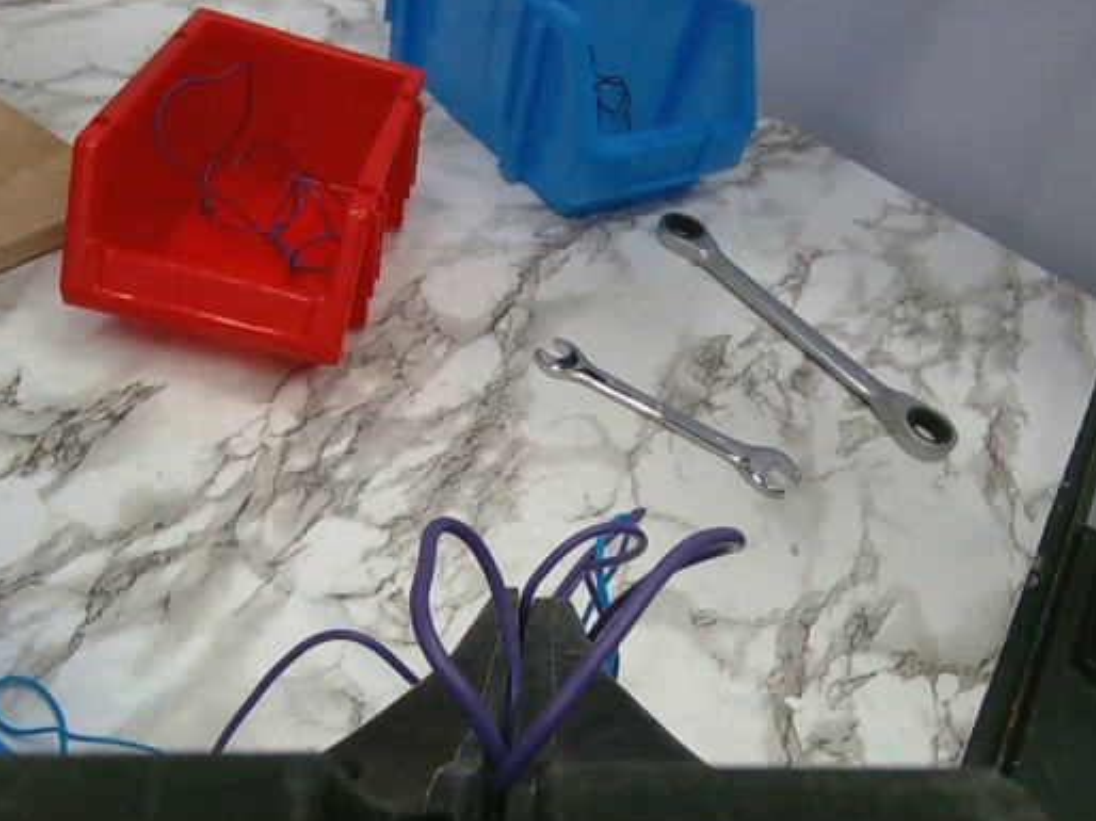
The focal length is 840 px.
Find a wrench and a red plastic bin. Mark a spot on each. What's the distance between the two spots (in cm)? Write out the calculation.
Wrench: pixel (915, 425), depth ≈ 48.4 cm
Red plastic bin: pixel (329, 111), depth ≈ 45.1 cm
Offset in the image plane ≈ 37.2 cm
Depth offset = 48.4 - 45.1 = 3.3 cm
Distance = √(offset in the image plane² + depth offset²) = √(37.2² + 3.3²) = 37.3 cm
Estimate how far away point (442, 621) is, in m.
0.33
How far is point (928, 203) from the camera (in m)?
0.68
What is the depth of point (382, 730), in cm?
8.6
